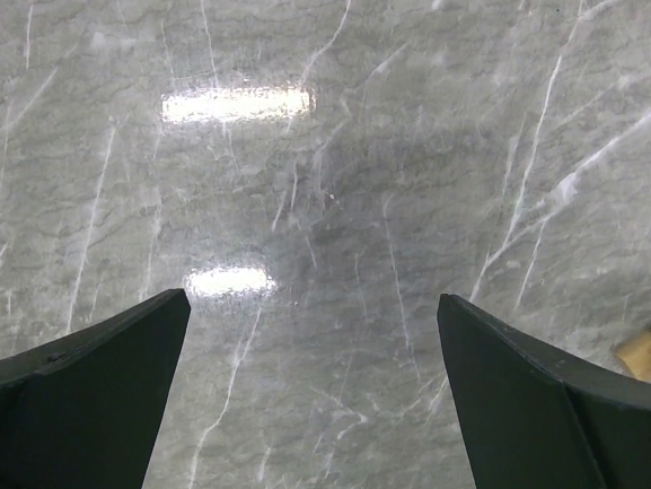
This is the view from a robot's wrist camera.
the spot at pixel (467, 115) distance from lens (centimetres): 25.2
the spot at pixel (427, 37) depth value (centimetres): 24.1
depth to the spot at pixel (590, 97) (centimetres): 25.4
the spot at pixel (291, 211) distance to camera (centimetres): 25.8
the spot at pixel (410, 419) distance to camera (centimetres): 29.4
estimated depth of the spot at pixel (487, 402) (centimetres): 10.3
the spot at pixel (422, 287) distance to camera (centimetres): 27.4
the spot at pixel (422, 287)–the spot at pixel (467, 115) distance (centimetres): 10.5
